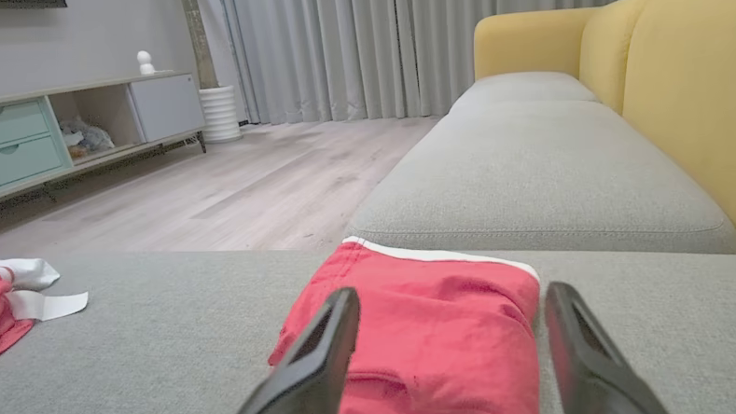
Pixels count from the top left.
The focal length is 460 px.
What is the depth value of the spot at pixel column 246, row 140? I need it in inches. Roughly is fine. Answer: 140 in
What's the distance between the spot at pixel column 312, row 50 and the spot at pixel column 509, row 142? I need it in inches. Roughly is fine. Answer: 132 in
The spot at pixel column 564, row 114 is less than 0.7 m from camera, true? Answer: no
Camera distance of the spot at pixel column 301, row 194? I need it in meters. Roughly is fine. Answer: 2.12 m
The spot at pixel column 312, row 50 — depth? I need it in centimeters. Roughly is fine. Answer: 400 cm
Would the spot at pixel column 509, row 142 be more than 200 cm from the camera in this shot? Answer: no
